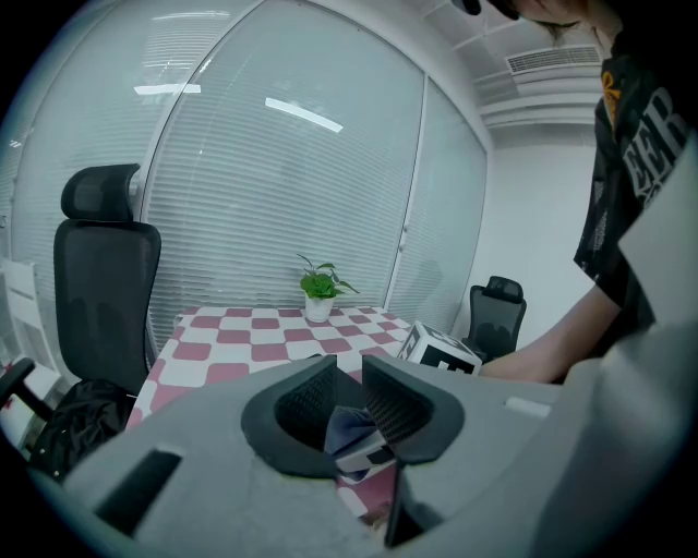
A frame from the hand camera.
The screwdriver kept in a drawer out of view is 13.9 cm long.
How far would I have to move to get from pixel <371, 351> to the spot at pixel <347, 426> in a straight line?
Answer:
30.5 cm.
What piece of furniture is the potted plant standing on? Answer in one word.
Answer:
Table
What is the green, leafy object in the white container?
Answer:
It is a small potted plant.
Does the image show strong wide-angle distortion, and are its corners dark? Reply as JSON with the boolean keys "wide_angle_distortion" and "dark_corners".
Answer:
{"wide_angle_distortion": true, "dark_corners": true}
What is the direct line distance between pixel <336, 269> and pixel <372, 213>?
Answer:
30.8 cm.
What is the range offset of pixel <371, 351> behind the spot at pixel <347, 426>?
Answer:
29.6 cm.
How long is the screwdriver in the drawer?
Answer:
13.9 cm long
